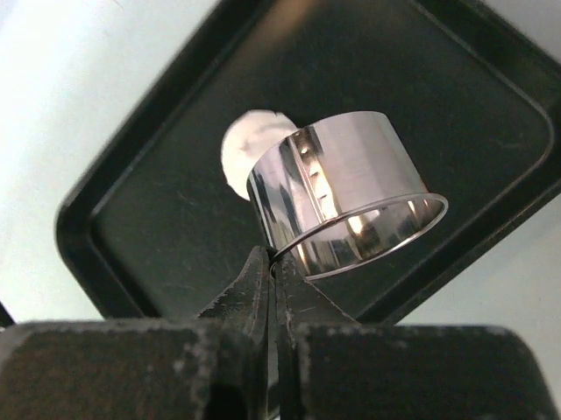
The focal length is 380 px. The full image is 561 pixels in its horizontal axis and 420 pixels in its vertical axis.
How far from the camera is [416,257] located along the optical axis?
250 millimetres

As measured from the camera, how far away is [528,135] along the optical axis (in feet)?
0.746

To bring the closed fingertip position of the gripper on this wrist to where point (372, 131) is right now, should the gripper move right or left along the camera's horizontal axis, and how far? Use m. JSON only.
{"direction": "right", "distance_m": 0.034}

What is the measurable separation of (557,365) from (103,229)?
13.77 inches

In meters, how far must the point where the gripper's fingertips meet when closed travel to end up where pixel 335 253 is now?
0.027

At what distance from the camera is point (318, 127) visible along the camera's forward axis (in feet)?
0.424

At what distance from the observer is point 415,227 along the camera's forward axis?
0.481 ft

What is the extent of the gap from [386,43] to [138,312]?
28.5cm

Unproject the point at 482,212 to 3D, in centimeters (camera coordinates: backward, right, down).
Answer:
(-23.6, 12.6, 0.1)

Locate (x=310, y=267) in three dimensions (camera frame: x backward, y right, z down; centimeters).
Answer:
(-15.9, 1.3, 2.4)

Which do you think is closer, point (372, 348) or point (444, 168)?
point (372, 348)

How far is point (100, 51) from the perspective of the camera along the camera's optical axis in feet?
1.085

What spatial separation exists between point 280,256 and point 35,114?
0.346 m

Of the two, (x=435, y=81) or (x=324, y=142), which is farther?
(x=435, y=81)

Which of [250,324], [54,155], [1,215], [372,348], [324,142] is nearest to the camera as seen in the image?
[372,348]

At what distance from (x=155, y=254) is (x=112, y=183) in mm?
73

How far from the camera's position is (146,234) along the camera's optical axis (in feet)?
1.045

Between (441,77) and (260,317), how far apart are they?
222 mm

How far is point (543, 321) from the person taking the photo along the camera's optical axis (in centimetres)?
22.8

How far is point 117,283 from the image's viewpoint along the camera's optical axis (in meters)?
0.326

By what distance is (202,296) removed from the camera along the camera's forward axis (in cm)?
30.3

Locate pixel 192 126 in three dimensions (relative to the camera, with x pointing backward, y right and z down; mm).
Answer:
(-302, -71, -67)

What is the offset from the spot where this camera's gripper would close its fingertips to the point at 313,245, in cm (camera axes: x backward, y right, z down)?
(-1.1, 1.7, -0.3)

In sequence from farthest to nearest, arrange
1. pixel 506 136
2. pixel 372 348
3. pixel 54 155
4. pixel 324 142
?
pixel 54 155, pixel 506 136, pixel 324 142, pixel 372 348

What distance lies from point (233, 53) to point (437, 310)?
9.27 inches

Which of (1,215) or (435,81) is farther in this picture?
(1,215)

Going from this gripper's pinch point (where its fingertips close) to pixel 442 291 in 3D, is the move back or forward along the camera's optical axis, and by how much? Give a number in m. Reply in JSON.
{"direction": "forward", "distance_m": 0.096}
